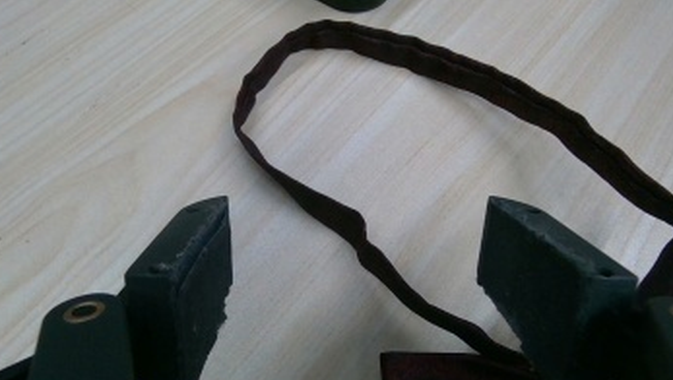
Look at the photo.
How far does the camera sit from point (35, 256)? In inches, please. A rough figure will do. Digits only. 6
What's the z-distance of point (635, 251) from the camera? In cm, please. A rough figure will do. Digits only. 15
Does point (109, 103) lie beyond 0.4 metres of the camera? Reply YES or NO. NO
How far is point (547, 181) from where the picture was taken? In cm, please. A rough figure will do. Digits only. 16
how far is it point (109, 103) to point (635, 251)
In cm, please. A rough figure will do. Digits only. 21
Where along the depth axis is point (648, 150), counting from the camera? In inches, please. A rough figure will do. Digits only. 7
